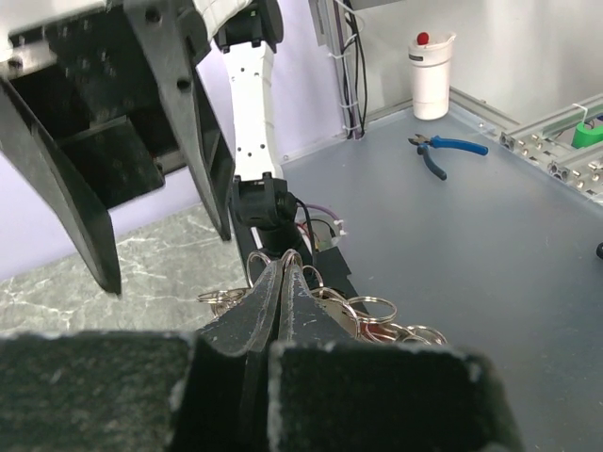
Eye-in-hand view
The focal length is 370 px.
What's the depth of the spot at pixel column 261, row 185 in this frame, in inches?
20.6
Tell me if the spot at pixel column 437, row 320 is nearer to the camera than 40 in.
Yes.
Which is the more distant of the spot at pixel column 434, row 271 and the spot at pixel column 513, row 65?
spot at pixel column 513, row 65
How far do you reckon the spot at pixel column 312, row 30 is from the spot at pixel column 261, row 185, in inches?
15.6
